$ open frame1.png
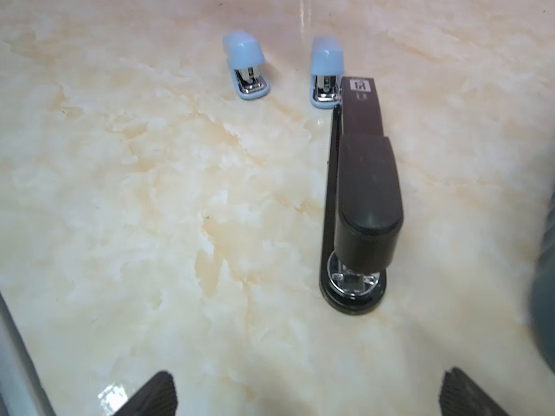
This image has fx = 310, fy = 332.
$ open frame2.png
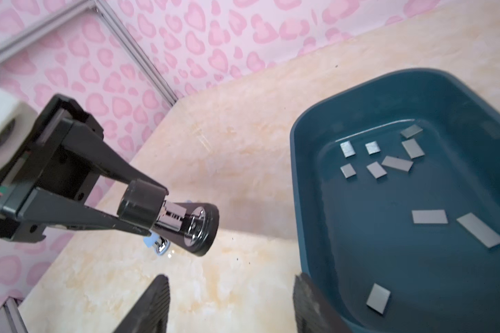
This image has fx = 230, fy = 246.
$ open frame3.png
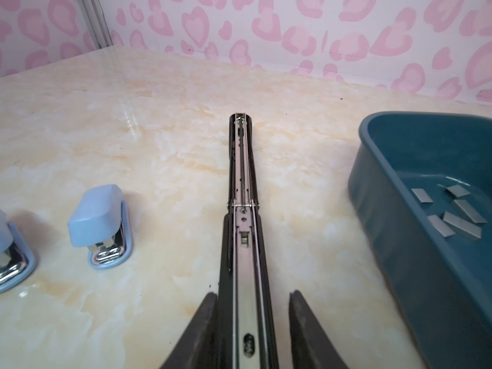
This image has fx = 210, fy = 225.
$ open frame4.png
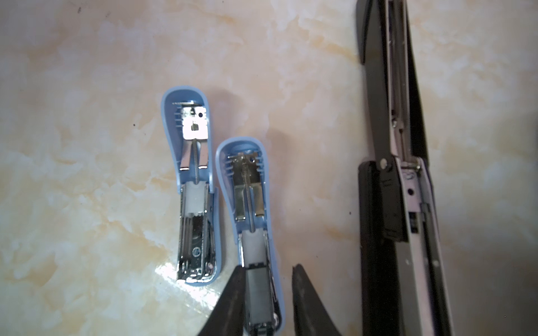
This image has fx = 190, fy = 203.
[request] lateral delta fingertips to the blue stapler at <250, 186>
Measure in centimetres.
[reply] left: 0.9 cm
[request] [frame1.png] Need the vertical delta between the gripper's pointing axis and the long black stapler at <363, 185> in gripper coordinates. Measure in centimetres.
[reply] up: 3.8 cm
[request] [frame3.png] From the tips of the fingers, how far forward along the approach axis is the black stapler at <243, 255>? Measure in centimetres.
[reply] 3.6 cm
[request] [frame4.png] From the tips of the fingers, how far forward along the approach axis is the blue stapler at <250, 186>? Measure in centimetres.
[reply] 3.3 cm
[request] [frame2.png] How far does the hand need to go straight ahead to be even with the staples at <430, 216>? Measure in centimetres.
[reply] 9.9 cm
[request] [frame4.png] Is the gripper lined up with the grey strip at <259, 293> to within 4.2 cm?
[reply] yes
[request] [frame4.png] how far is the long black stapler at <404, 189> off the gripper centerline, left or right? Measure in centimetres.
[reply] right: 7.6 cm
